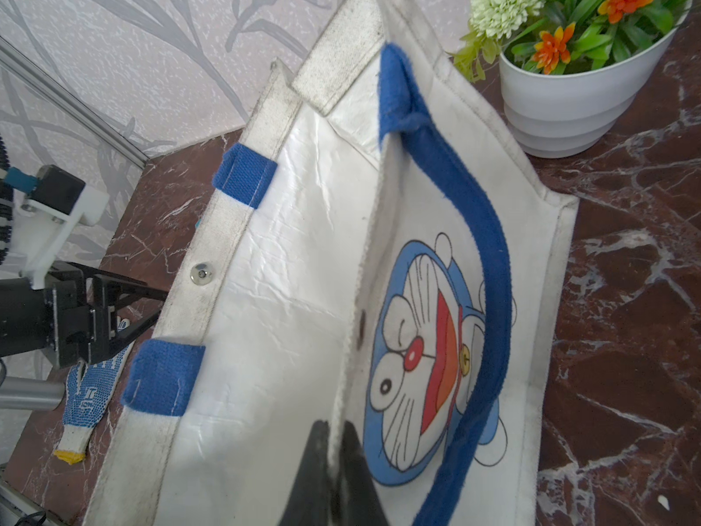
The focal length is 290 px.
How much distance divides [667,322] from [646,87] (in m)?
0.25

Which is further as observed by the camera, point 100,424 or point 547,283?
point 100,424

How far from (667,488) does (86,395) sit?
2.429 feet

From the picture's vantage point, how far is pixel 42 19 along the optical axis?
0.52 m

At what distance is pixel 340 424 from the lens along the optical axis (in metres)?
0.08

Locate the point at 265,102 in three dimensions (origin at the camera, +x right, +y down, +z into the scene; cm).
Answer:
(-6.1, -10.5, 20.5)

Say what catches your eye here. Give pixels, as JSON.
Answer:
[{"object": "cartoon cat", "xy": [424, 346]}]

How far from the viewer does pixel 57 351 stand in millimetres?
218

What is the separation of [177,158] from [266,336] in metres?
0.69

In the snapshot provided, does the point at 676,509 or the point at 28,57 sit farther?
the point at 28,57

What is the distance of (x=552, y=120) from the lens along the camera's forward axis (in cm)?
30.4

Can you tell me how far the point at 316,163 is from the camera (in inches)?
8.45

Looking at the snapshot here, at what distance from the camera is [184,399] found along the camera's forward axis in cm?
18.3

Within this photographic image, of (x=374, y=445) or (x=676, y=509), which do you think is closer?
(x=374, y=445)

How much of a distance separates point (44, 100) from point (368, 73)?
89.2cm

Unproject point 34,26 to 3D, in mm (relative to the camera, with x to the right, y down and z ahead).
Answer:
(-613, -429, 531)

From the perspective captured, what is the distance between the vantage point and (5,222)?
0.677 ft

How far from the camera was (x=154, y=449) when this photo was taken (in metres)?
0.17
